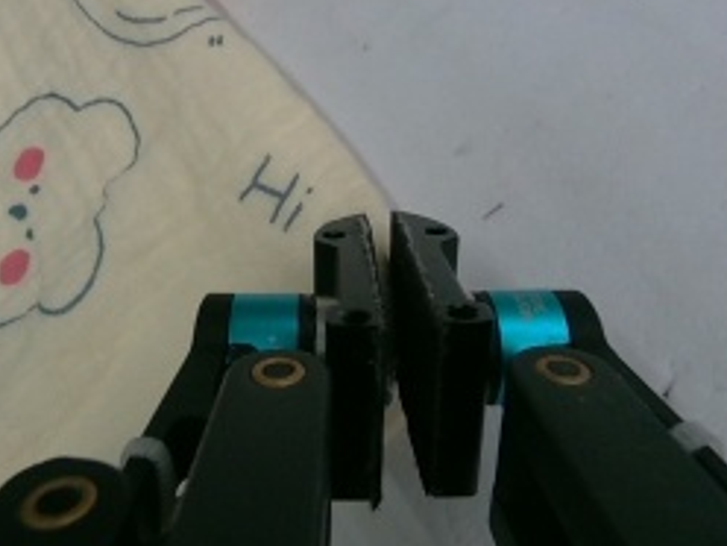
Pixel [54, 368] appears at a camera distance of 0.124 metres.
Along the camera's viewing axis, pixel [318, 218] is 0.113 metres out.
From where the picture was taken, pixel [253, 36] is about 0.148 metres away.
In this image, the depth of pixel [485, 139] is roughly 0.129 metres.
The depth of pixel [658, 265] is 0.116 metres.
Straight-line distance, pixel [318, 218] to pixel [567, 209]: 0.047 metres.
Pixel [567, 209] is at a depth of 0.122 metres.
The camera depth at pixel [526, 262] is 0.120 metres.
